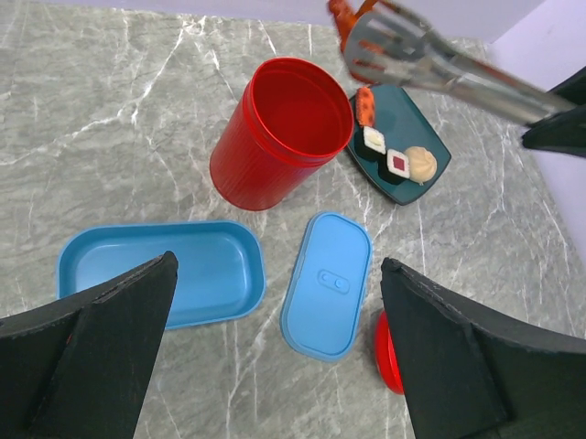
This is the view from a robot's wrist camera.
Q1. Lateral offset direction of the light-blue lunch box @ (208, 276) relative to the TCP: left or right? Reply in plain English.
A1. Left for the light-blue lunch box @ (208, 276).

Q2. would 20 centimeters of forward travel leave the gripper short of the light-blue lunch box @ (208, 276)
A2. No

